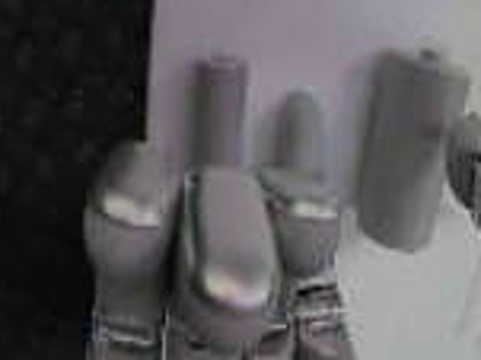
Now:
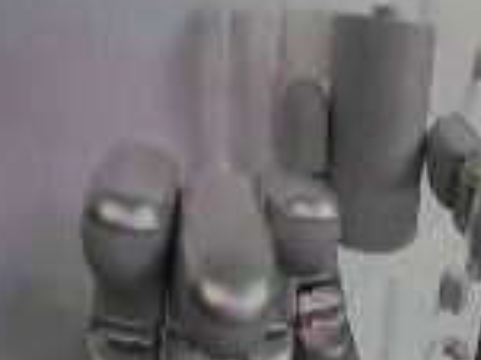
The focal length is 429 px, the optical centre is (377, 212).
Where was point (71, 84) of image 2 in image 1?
[336, 62]
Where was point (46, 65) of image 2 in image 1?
[324, 44]
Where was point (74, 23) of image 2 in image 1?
[346, 21]
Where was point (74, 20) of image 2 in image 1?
[347, 18]
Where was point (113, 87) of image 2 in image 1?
[358, 72]
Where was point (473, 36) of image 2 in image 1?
out of view
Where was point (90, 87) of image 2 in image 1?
[346, 67]
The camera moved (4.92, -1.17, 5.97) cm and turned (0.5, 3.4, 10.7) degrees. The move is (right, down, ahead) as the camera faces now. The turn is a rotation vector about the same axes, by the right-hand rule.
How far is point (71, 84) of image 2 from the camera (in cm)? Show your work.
Match in image 1: (336, 62)
Lens distortion: too large to triangulate
Depth ~ 9.6 cm
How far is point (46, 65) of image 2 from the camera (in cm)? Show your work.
Match in image 1: (324, 44)
Lens distortion: too large to triangulate
Depth ~ 8.9 cm
